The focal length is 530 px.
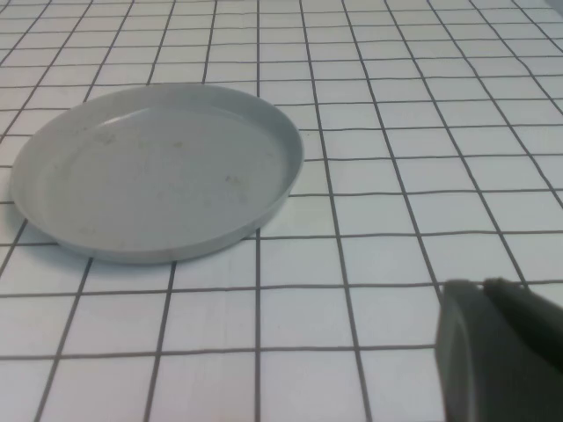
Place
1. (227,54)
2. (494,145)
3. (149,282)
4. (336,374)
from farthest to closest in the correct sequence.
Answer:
(227,54) → (494,145) → (149,282) → (336,374)

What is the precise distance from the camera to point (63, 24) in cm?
59.0

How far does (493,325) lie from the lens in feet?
0.310

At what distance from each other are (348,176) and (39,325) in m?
0.219

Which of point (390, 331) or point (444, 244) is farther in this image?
point (444, 244)

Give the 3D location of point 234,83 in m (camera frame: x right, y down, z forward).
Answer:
(-0.041, -0.126, 0.485)

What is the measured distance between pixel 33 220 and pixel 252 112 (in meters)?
0.182

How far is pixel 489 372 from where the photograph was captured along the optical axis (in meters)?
0.080

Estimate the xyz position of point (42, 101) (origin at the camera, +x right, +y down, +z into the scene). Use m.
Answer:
(-0.204, -0.104, 0.464)

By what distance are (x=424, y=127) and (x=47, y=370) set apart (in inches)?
12.52

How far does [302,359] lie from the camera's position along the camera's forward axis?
0.266 m

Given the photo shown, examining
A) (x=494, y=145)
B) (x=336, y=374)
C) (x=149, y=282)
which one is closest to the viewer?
(x=336, y=374)

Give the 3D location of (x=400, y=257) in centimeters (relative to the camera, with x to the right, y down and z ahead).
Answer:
(7.2, 2.1, 31.8)

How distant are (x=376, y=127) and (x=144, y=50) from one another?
0.258 meters

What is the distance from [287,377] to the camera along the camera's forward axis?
0.258 metres

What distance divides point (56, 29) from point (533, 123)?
484 millimetres

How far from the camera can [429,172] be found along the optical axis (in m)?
0.381

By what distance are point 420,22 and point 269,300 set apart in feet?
1.379

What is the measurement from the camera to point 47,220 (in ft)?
1.113

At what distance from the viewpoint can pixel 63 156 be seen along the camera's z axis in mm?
390

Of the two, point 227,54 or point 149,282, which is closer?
point 149,282

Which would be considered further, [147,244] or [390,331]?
[147,244]

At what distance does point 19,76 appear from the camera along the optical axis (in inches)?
19.60
